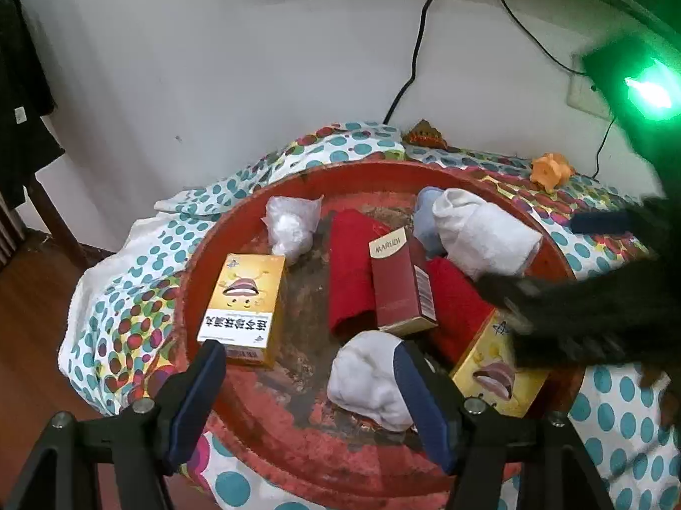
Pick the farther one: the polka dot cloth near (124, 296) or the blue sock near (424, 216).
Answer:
The polka dot cloth.
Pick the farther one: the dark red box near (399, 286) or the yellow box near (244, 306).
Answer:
The yellow box.
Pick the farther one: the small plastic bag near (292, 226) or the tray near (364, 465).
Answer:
The small plastic bag.
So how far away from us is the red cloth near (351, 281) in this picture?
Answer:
0.197 m.
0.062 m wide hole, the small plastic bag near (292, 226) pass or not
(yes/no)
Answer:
Yes.
